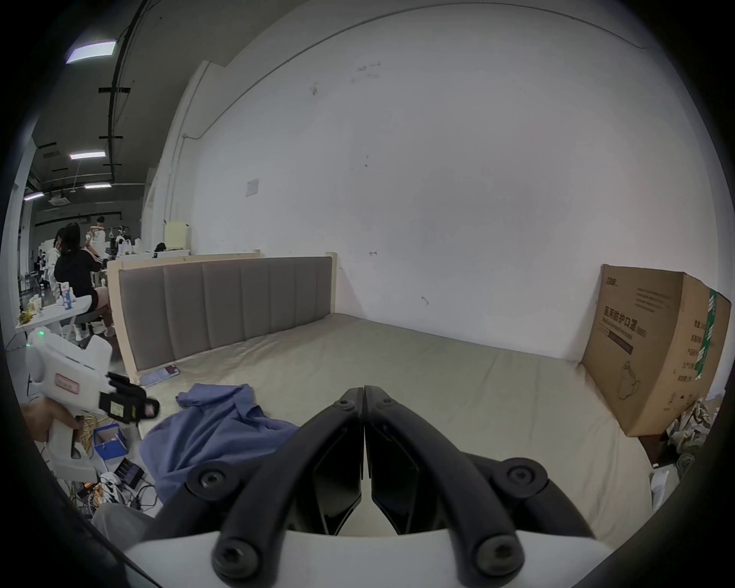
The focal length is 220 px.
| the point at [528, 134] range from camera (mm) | 694 |
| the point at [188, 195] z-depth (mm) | 3062 |
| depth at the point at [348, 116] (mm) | 1191 |
